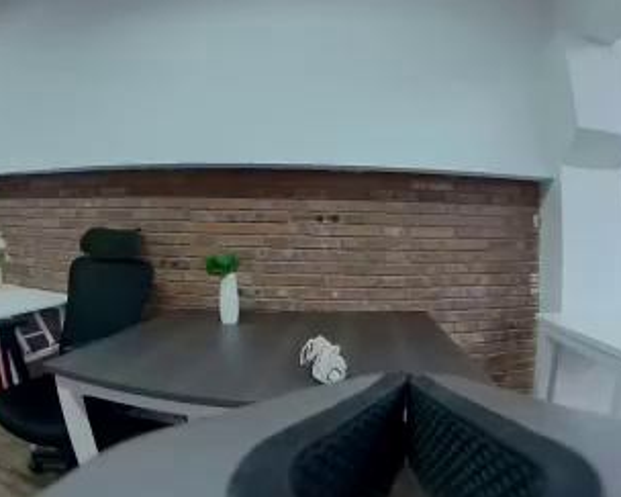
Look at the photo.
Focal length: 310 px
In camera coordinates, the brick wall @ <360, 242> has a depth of 4.7ft.
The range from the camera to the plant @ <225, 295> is 4.2ft.
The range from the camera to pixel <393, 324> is 4.0ft.
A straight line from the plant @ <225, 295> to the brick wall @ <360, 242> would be 2.1ft long.
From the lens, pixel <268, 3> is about 4.4ft away.
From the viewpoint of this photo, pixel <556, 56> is 3.3ft away.
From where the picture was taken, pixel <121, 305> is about 4.6ft away.
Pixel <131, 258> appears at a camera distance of 5.0ft.
